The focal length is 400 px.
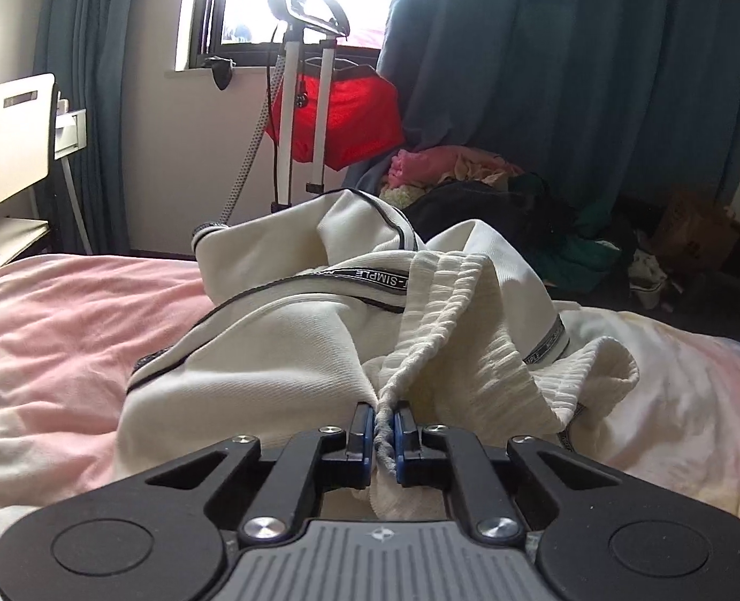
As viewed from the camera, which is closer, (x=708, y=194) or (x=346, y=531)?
(x=346, y=531)

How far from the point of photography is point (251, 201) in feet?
4.879

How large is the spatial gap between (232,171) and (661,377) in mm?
1504

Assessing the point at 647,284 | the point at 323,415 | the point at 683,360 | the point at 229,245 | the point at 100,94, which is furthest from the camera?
the point at 100,94

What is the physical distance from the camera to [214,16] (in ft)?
4.053

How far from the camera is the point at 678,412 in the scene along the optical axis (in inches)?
12.51

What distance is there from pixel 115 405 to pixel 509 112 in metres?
1.377

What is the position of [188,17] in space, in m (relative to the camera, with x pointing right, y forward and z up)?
(-0.738, 1.182, 1.142)

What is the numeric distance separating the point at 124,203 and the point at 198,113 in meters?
0.563

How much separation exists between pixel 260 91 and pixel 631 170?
143.5 cm

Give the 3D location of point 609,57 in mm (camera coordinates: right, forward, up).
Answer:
(838, 1036, 882)

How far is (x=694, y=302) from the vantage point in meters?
0.803

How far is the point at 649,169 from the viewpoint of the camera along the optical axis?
1.240 meters

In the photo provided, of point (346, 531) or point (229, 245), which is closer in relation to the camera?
point (346, 531)

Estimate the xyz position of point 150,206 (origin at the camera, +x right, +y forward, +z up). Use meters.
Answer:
(-0.962, 1.528, 0.417)

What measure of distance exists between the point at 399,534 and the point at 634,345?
46.4 cm

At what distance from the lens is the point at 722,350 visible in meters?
0.418

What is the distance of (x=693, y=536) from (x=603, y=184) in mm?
1563

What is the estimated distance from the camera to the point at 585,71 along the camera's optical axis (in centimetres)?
108.9

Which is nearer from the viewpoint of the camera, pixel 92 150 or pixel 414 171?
pixel 414 171

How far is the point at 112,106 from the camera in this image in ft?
4.100

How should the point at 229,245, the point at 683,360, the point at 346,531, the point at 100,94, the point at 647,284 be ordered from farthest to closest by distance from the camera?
the point at 100,94
the point at 647,284
the point at 683,360
the point at 229,245
the point at 346,531

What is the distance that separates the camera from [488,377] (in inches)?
6.29
